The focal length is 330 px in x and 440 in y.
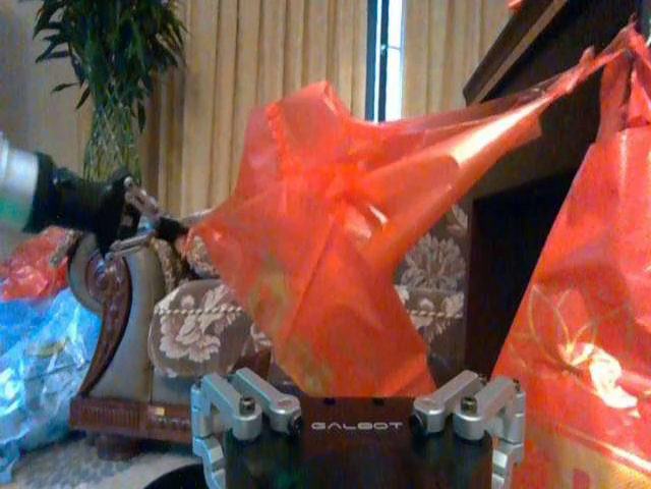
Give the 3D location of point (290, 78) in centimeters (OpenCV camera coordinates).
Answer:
(-29.2, -96.4, 246.8)

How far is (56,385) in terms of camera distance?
1.065 meters

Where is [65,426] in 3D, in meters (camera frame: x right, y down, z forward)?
(-0.899, 0.446, 1.117)

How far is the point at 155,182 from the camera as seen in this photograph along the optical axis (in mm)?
2582

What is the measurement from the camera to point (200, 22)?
2.488m

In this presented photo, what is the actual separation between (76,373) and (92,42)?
1398 millimetres

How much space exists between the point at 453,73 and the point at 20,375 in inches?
103.88

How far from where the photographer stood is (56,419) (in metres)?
1.060

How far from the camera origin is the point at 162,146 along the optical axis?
8.327 feet

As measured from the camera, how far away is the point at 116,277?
3.438ft

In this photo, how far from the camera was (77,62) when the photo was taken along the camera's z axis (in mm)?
1834

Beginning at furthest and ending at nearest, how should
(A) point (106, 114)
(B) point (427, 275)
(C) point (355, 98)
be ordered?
(C) point (355, 98), (A) point (106, 114), (B) point (427, 275)

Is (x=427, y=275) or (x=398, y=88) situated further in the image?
(x=398, y=88)

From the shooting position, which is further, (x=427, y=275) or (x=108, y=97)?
(x=108, y=97)

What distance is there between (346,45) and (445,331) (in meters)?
2.002

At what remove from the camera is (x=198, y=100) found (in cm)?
250.9

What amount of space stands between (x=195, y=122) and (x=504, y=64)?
2.469 metres
